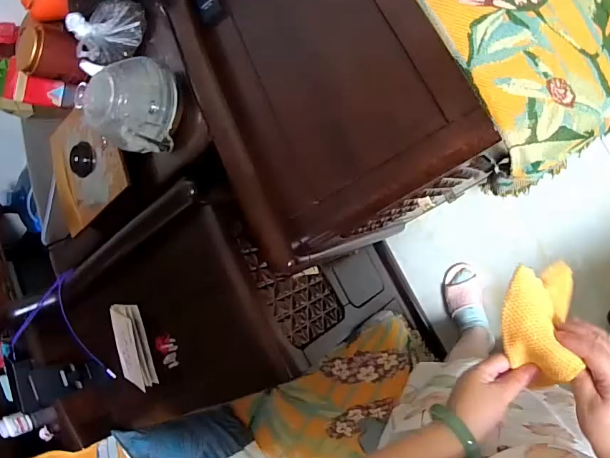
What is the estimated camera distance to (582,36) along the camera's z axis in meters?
0.569

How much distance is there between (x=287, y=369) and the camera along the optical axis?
24.59 inches

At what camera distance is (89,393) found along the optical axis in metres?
0.824

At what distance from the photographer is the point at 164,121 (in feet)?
2.125

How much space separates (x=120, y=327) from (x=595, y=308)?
1.080 meters

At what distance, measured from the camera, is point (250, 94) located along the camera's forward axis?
596 mm

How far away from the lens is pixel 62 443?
0.801 m

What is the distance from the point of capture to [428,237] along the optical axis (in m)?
1.125

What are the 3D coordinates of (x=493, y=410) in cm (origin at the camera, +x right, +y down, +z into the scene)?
(16.6, 17.7, 36.2)

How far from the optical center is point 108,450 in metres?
0.828

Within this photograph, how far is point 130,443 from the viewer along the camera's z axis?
2.728ft

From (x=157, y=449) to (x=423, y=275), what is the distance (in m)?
0.785

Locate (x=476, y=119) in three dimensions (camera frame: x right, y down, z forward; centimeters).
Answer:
(19.1, -12.1, 45.5)

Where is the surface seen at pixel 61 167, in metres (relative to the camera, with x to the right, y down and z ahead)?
(-0.512, -0.103, 0.807)

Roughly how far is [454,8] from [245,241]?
52.9cm

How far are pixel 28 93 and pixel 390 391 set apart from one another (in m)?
0.952
